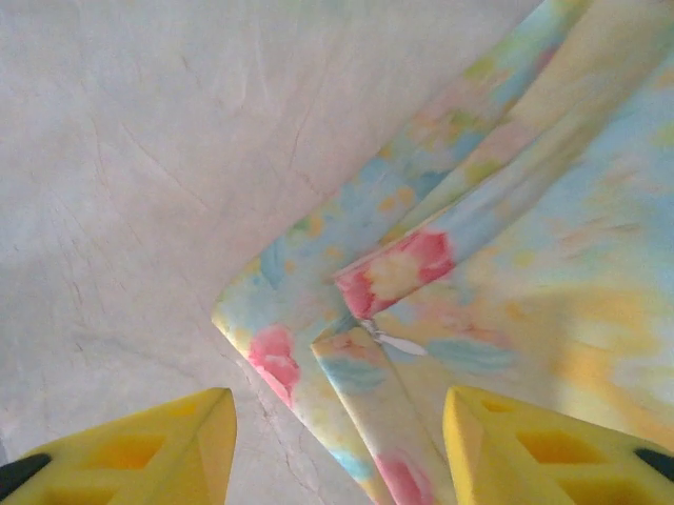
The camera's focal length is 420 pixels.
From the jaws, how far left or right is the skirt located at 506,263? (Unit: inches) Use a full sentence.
The off-center distance of the skirt located at 506,263 from the gripper centerline is 3 in right.

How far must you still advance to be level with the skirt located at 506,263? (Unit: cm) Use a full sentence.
Counting only the direction the gripper points, the skirt located at 506,263 is ahead of the jaw tips by 8 cm.

